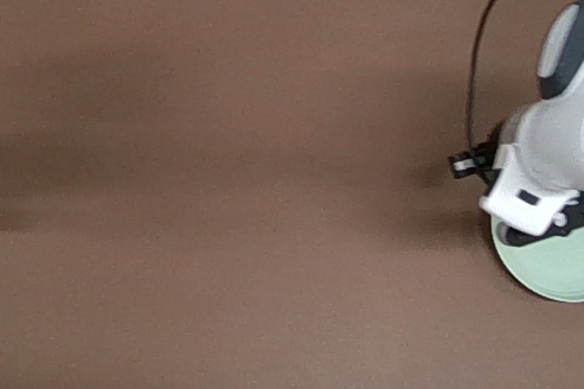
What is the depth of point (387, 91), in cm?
113.7
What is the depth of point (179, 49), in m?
1.16
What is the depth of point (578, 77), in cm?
64.0
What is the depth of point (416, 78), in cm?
114.2
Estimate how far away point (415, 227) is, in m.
1.07
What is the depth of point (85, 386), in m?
1.00
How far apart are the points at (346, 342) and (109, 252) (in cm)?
34.1
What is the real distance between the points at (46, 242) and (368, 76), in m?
0.52
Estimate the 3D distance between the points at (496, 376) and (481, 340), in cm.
4.8
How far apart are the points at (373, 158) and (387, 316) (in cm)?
22.1
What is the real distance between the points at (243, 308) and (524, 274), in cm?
38.0
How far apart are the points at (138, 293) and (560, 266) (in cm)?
57.4
